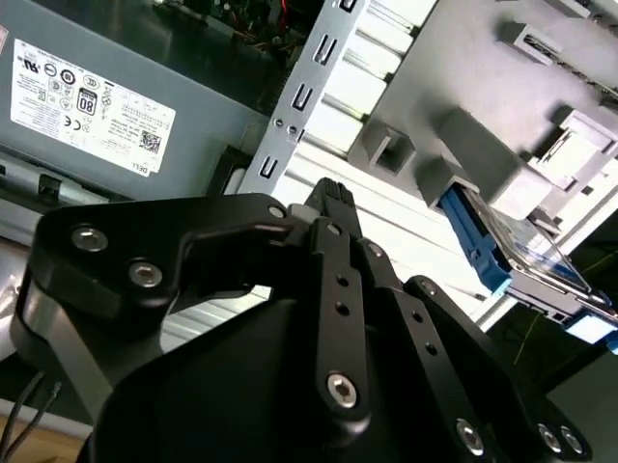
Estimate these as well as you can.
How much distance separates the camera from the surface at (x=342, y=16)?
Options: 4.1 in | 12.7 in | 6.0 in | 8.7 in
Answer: 6.0 in
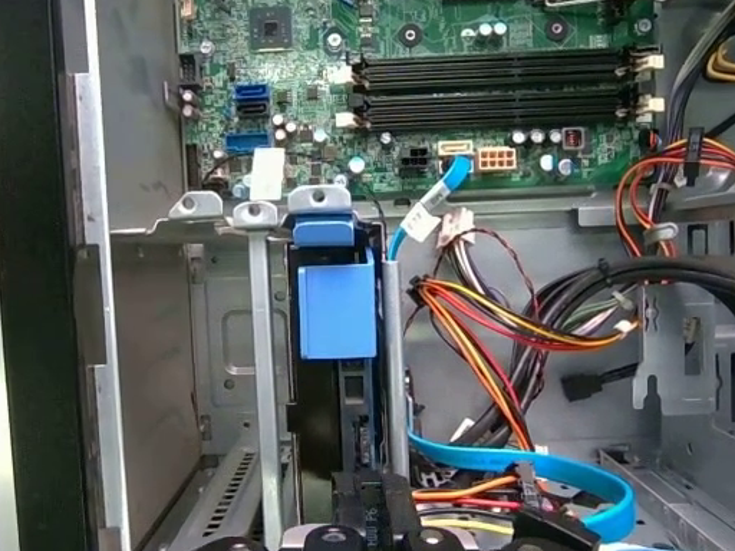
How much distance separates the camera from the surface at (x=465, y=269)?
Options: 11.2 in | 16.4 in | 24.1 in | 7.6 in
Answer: 11.2 in
